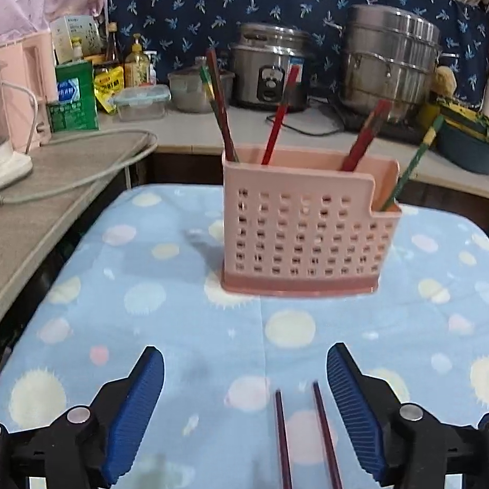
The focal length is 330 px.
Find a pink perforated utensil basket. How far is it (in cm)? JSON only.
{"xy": [305, 232], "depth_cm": 30.4}
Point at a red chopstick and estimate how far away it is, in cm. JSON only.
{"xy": [328, 444], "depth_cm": 22.3}
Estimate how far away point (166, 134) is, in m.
0.658
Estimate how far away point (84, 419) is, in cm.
7.0
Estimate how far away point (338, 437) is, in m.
0.229
